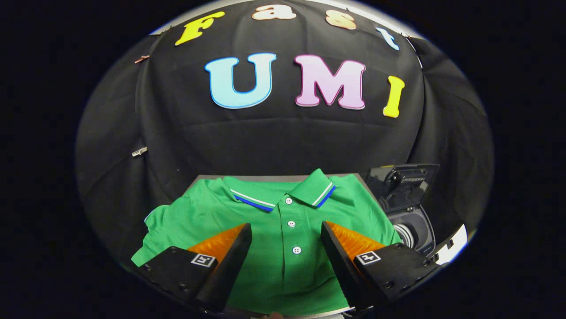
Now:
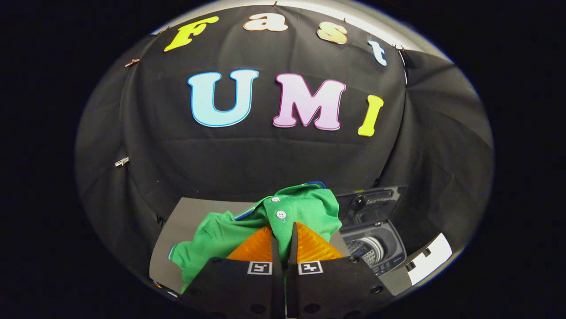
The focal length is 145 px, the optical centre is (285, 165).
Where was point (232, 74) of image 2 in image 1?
[250, 58]
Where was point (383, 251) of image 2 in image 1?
[413, 240]
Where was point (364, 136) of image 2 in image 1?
[389, 117]
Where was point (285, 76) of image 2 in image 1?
[303, 57]
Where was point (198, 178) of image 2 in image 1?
[220, 163]
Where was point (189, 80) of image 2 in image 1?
[206, 67]
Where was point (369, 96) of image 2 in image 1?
[390, 77]
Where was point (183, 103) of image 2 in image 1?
[201, 89]
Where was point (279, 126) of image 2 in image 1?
[302, 106]
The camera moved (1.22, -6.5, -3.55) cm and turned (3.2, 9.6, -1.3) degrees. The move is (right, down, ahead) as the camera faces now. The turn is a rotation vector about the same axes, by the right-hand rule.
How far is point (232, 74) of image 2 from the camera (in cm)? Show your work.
Match in image 1: (250, 58)
Lens distortion: too large to triangulate
Estimated depth ≈ 48.1 cm
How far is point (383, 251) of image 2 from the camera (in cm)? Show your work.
Match in image 1: (413, 240)
Lens distortion: too large to triangulate
Estimated depth ≈ 43.0 cm
